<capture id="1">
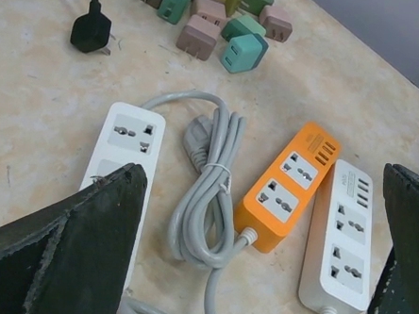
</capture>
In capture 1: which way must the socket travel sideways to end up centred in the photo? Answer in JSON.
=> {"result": "left"}
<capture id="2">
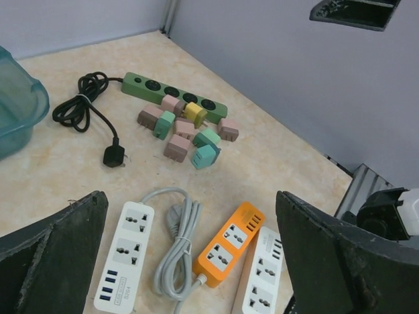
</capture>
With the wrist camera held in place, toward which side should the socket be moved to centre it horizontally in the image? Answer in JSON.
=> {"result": "right"}
